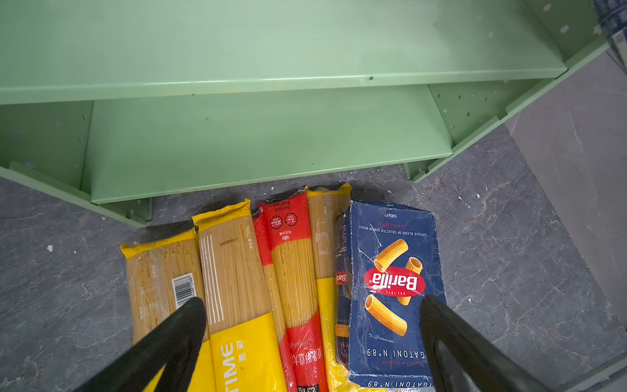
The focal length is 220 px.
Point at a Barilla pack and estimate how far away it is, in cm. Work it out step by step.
Position in the image: (388, 255)
Edge pixels: (338, 294), (444, 294)
Size in the image = 444 - 338 = 106 px
Actual size ≈ 14.3 cm
Distance from the camera = focal length * actual size / size in the image = 220 * 14.3 / 106 = 29.7 cm
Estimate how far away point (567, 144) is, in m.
0.510
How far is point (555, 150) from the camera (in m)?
0.529
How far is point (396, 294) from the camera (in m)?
0.290
